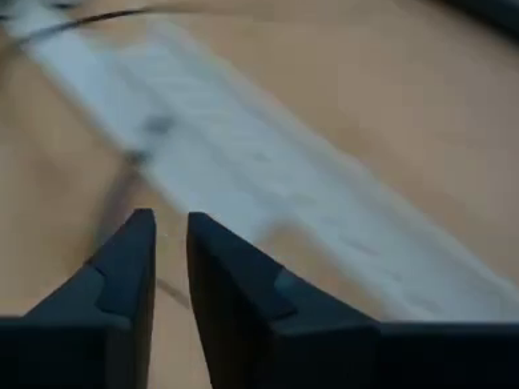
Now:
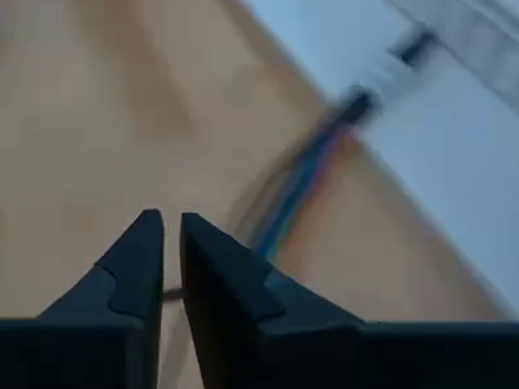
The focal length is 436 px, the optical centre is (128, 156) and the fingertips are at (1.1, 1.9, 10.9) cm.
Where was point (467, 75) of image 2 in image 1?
[195, 138]
